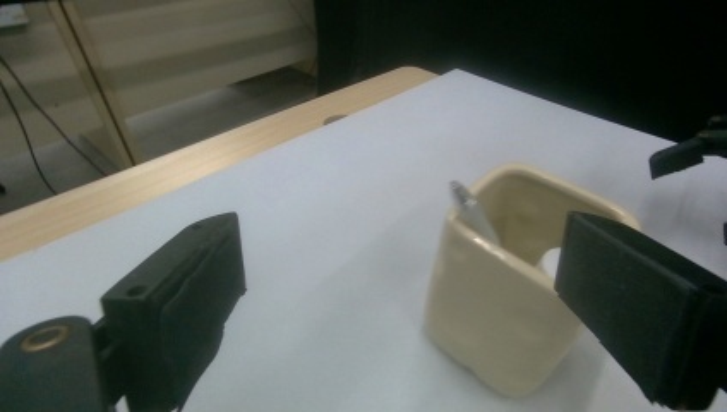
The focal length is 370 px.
The actual distance between pixel 556,126 and the grey pen at 470,213 is close to 38cm.
Subtracting the depth of the grey pen at 470,213 from that of pixel 297,296 gives 10cm.
From the viewpoint of this photo, pixel 119,60 is 123cm away.
The distance from the camera to pixel 174,62 minus the distance to pixel 482,258 comes out to 119cm.
Pixel 648,287 and pixel 482,258 sit about 11cm from each other.
Given pixel 556,126 and pixel 648,287, the farther one from the lens is pixel 556,126.
